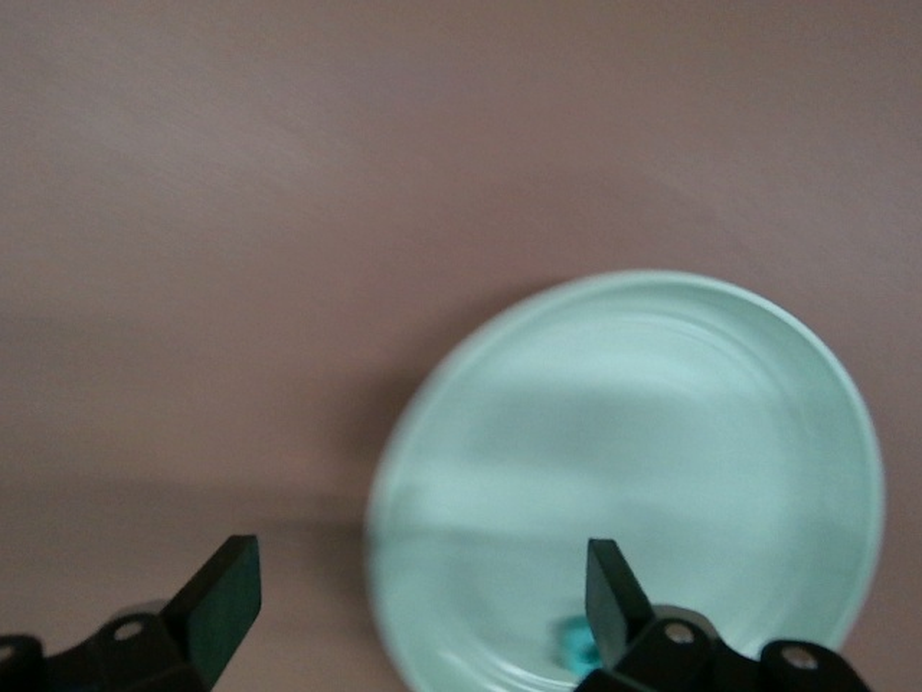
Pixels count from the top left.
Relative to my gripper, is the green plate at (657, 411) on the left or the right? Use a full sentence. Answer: To center on the green plate at (657, 411), the arm must translate right.
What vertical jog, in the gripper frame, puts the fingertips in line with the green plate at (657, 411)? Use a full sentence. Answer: According to the wrist camera, the green plate at (657, 411) sits relative to the claw's center line at 2.7 centimeters up.
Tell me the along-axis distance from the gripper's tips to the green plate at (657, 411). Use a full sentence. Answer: In the pointing direction, the distance still to close between the jaws and the green plate at (657, 411) is 6.2 centimeters.
